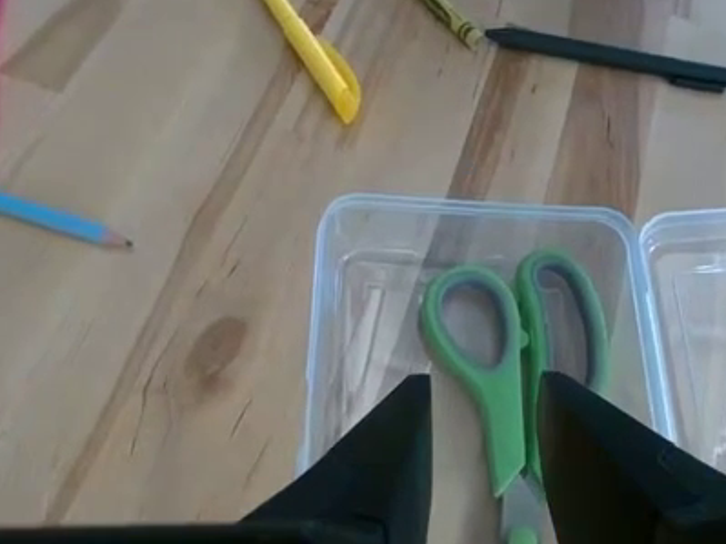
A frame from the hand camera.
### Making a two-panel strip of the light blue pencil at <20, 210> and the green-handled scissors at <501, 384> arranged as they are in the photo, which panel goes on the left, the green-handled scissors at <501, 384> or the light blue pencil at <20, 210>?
the light blue pencil

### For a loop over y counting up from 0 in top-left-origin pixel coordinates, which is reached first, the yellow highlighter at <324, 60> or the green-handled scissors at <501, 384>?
the yellow highlighter

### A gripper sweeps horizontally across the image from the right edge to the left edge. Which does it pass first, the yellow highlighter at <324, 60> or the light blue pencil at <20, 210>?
the yellow highlighter

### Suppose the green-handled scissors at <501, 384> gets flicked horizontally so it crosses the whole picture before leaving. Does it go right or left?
left

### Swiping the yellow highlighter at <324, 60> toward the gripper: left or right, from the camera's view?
right

